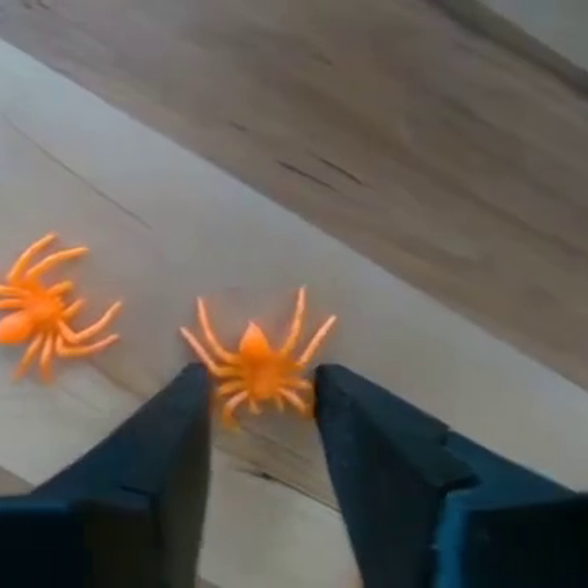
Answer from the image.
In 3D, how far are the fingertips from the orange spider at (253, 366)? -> 6 mm.
